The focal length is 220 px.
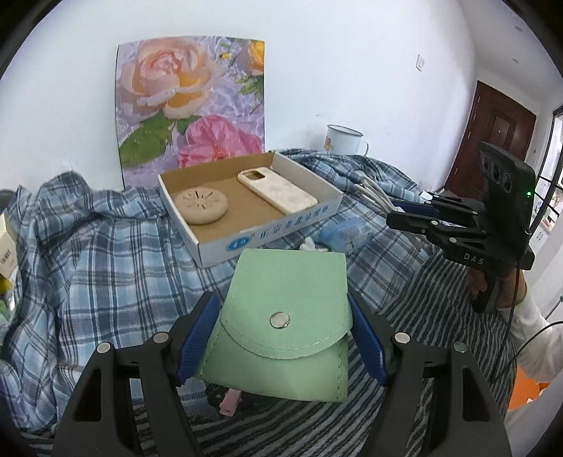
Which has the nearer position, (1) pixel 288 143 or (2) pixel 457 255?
(2) pixel 457 255

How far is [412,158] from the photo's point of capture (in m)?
1.227

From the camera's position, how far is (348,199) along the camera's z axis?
39.2 cm

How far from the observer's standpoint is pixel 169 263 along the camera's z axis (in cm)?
22.4

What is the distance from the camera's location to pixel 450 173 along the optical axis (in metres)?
2.403

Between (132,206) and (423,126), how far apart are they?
1.607 metres

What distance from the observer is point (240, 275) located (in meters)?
0.129

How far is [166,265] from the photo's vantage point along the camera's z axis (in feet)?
0.730

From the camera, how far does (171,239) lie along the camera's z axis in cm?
25.5

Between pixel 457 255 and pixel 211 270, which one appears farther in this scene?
pixel 211 270

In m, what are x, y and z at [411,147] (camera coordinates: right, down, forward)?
(0.846, -0.586, 1.134)

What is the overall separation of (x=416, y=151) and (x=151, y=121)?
5.049 feet

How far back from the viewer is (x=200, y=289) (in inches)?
8.26

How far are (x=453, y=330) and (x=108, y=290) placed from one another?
391 mm

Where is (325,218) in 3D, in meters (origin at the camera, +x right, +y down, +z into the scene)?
(0.069, -0.031, 0.340)

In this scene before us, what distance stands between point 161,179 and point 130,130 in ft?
0.416

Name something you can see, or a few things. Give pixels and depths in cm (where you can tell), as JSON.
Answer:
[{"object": "cardboard box", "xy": [281, 229], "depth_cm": 27.6}, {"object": "floral board", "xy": [190, 101], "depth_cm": 31.0}, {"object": "pale phone case", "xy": [278, 191], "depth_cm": 35.7}, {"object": "green snap pouch", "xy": [284, 316], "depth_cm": 10.3}, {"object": "pink clip", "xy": [230, 400], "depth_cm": 10.7}, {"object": "cable", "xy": [372, 194]}]

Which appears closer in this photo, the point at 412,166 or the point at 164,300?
the point at 164,300
